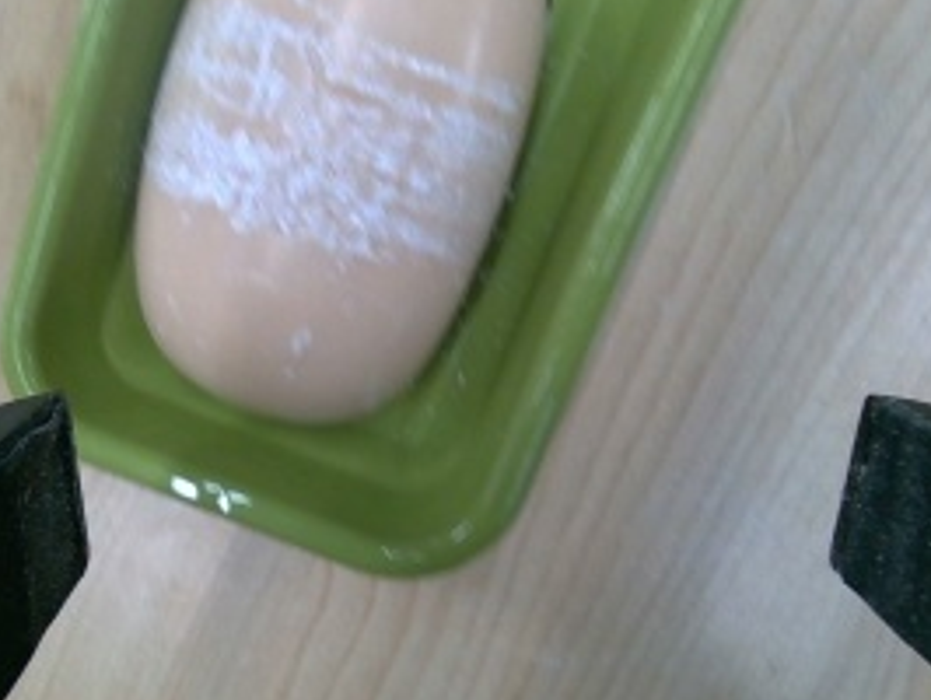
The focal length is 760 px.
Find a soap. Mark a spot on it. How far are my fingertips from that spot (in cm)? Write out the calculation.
Where the fingertips would meet: at (446, 419), depth ~ 11.2 cm
Soap: at (337, 180), depth ~ 11.2 cm
Ahead = object depth - fingertip depth = 11.2 - 11.2 = 0.0 cm
Right of the fingertips ~ -1.6 cm
Down from the fingertips ~ -3.5 cm
Distance = sqrt(ahead**2 + right**2 + down**2) = sqrt(0.0**2 + (-1.6)**2 + (-3.5)**2) = 3.8 cm
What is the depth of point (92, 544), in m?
0.169
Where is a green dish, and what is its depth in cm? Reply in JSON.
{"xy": [589, 267], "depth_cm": 11.4}
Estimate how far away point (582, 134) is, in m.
0.132
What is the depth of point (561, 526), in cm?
15.7
